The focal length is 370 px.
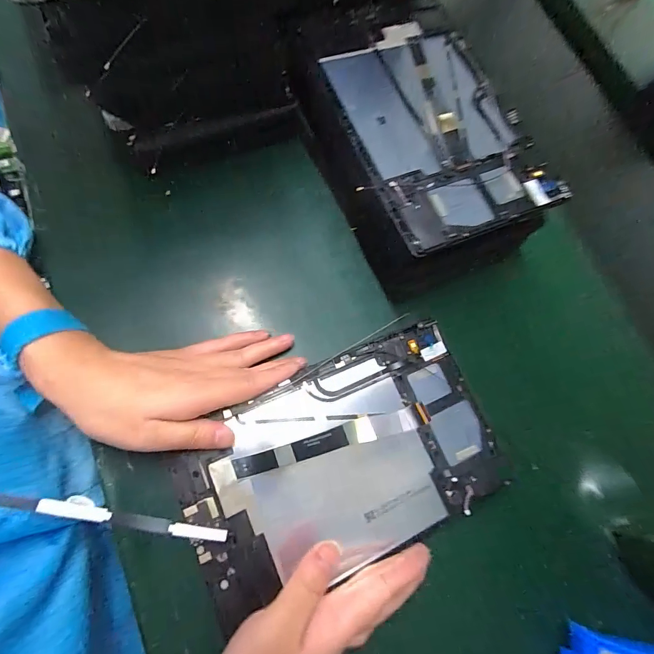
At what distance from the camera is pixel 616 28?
1032mm

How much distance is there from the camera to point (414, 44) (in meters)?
0.341

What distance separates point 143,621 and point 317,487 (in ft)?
0.456

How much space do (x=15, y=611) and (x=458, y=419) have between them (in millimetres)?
302

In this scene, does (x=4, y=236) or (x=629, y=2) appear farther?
(x=629, y=2)

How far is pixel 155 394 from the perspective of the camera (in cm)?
24.0

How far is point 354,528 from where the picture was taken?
0.270 m

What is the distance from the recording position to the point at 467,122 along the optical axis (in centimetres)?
32.2

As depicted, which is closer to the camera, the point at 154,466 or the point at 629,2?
the point at 154,466

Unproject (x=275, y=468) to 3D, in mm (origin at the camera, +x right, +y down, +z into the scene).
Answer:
(-38, 103, 273)

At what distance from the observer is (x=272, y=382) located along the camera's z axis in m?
0.277

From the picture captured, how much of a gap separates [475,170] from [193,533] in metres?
0.331

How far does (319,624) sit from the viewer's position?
205mm

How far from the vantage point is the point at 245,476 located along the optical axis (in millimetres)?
268

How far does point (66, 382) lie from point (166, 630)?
17.4 centimetres

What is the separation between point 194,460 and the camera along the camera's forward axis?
26.5cm

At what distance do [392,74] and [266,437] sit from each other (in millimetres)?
326

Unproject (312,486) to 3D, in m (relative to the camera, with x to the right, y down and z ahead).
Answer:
(-0.011, 0.118, 0.277)

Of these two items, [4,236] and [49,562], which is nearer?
[49,562]

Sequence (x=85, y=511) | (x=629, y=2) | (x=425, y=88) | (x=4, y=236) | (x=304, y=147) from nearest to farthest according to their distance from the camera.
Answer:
(x=85, y=511) → (x=4, y=236) → (x=425, y=88) → (x=304, y=147) → (x=629, y=2)

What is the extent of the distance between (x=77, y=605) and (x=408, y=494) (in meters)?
0.225

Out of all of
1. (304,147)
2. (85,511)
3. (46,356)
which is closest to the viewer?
(85,511)

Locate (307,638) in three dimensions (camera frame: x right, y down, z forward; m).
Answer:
(-0.010, 0.165, 0.199)
